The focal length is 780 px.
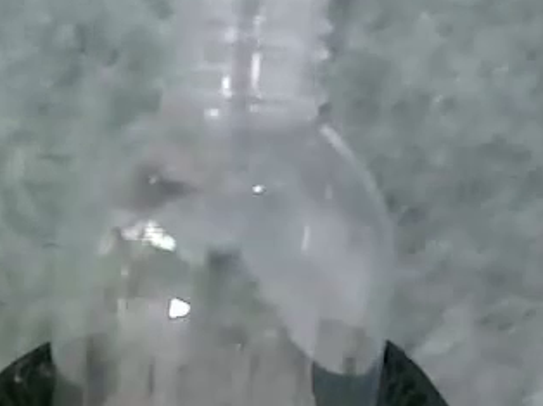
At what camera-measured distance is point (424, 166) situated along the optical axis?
4.82 inches

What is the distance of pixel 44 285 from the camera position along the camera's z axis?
119mm

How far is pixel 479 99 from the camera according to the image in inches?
4.74

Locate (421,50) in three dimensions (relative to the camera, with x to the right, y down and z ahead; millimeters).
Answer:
(22, -23, 117)

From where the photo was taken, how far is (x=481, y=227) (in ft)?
0.415

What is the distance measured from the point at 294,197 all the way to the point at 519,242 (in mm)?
41

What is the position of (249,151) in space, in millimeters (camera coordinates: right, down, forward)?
(-3, -7, 107)

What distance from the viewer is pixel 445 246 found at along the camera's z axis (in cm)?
12.7

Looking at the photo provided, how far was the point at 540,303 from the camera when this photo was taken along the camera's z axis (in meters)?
0.131

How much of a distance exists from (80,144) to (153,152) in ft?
0.044

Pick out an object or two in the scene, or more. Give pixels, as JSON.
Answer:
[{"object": "clear bottle", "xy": [223, 261]}]

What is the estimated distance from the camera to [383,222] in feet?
0.400

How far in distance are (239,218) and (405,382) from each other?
3.5 cm

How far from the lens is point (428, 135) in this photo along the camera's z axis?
0.121m
